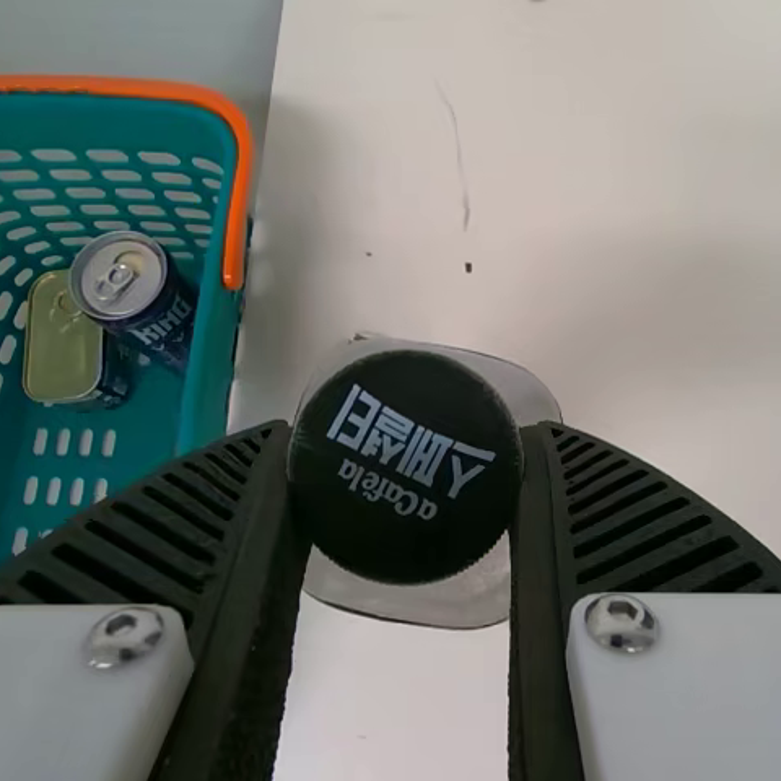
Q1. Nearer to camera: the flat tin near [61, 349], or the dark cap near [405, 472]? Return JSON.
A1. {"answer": "dark cap"}

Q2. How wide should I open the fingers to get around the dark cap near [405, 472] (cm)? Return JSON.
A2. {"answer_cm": 3.9}

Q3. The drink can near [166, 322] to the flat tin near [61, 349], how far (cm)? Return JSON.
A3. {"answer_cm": 14.2}

